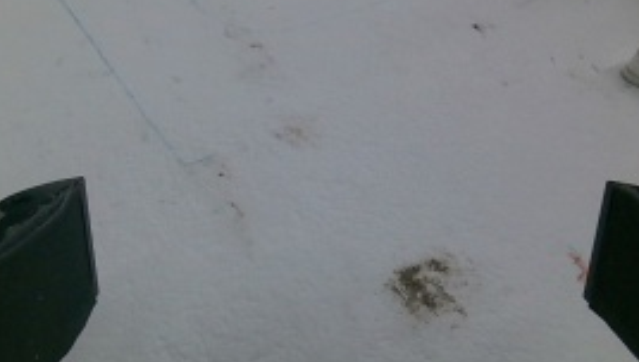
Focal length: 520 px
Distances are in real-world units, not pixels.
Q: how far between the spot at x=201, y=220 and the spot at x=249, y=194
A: 19 millimetres.
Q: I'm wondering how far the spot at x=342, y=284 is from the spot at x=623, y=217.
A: 86 millimetres.
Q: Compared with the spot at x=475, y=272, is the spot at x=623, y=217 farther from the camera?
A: No.
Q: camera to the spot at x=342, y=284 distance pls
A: 158 millimetres.
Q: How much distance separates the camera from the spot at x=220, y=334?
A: 142 millimetres.
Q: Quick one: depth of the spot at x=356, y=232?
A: 171 millimetres.
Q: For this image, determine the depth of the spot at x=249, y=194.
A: 174 millimetres.
